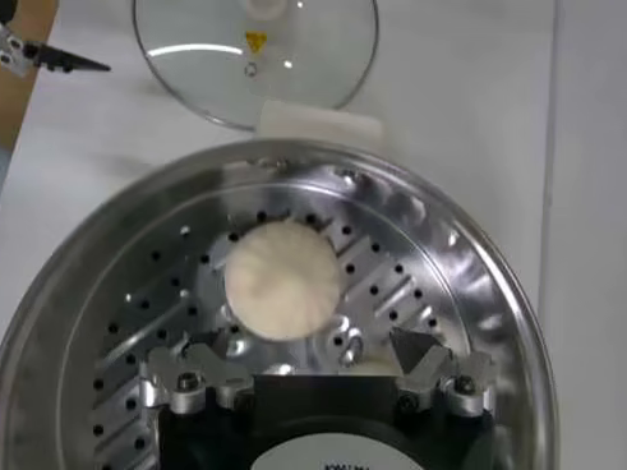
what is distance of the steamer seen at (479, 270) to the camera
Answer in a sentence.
Looking through the camera, the steamer seen at (479, 270) is about 26.0 cm away.
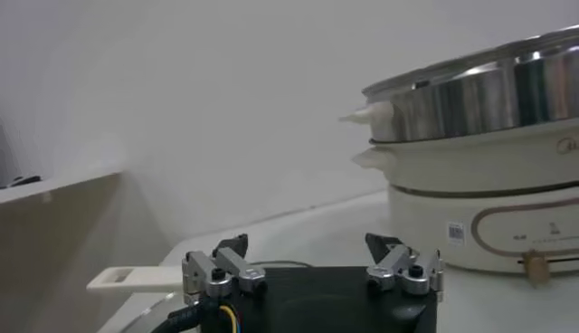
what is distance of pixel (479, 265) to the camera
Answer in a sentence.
Looking through the camera, pixel (479, 265) is about 30.4 cm away.
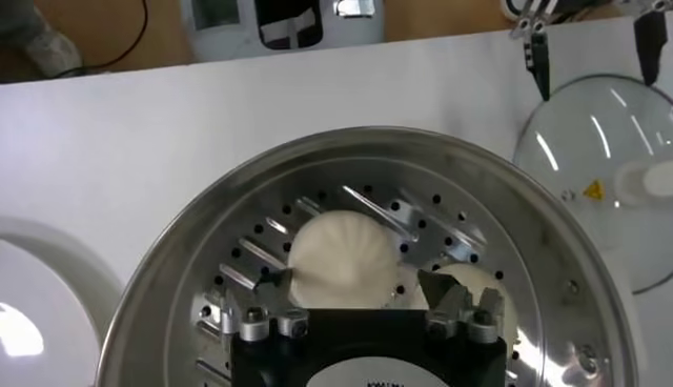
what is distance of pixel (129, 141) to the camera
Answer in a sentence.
Looking through the camera, pixel (129, 141) is about 38.7 cm away.
